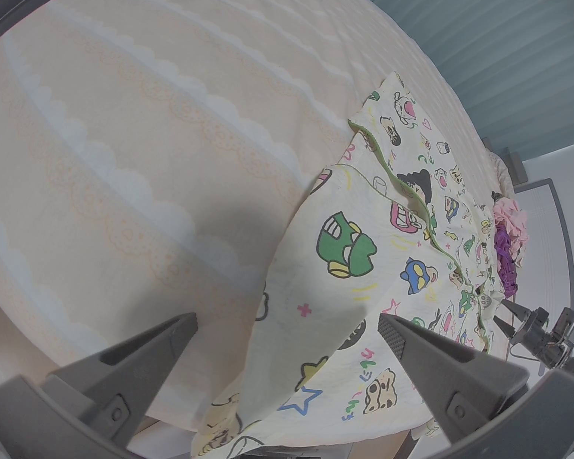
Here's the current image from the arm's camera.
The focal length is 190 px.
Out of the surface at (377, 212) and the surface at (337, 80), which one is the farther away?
the surface at (337, 80)
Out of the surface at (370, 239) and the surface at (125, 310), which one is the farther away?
the surface at (370, 239)
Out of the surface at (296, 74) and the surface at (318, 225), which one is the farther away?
the surface at (296, 74)
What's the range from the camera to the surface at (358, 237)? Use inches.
around 5.5 in
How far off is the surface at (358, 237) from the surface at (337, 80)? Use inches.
around 7.1 in
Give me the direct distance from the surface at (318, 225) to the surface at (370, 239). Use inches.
around 2.0 in
